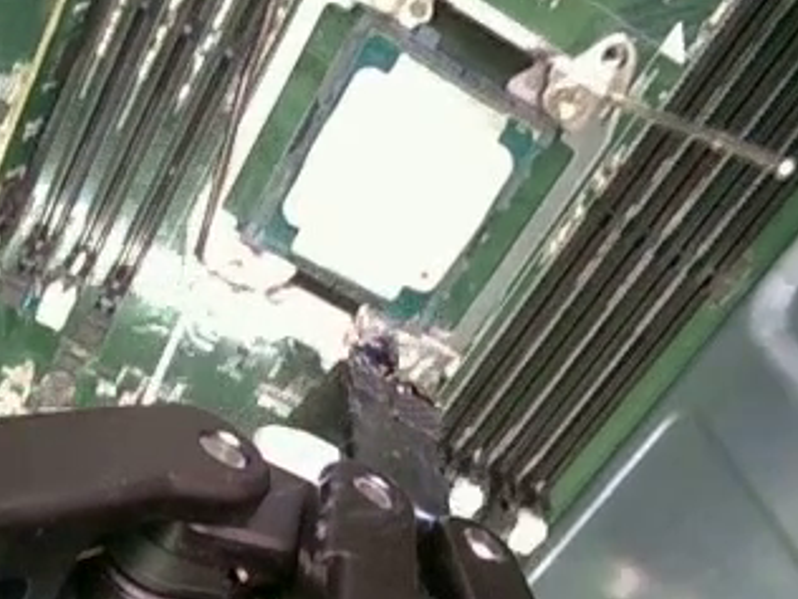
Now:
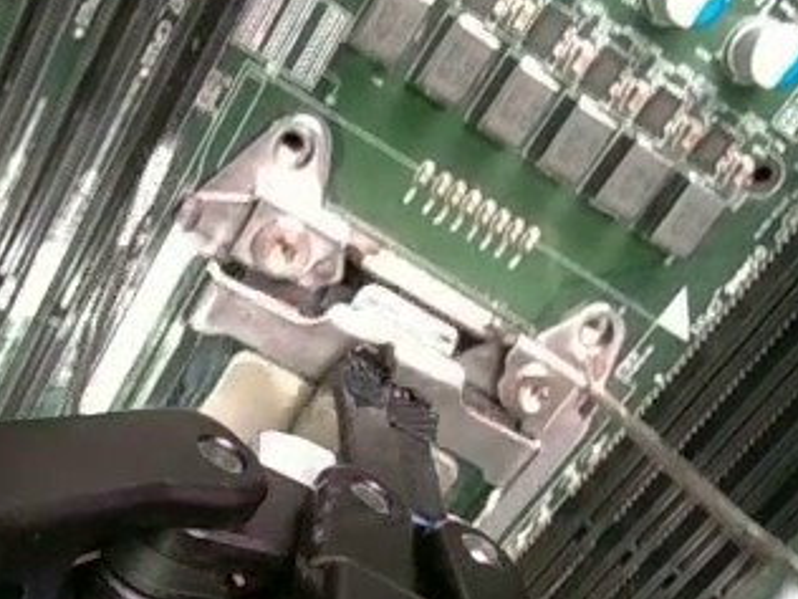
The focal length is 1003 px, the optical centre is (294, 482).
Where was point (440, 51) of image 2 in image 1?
out of view
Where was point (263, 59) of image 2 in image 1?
out of view
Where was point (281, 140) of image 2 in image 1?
out of view
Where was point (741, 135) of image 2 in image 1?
out of view
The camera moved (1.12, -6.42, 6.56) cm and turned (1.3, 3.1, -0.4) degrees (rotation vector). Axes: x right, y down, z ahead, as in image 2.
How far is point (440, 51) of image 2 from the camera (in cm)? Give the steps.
Same point in image 1: out of view, so can't triangulate
Estimated depth: about 13.2 cm
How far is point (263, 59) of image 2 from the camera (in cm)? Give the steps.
Same point in image 1: out of view, so can't triangulate
Estimated depth: about 13.8 cm
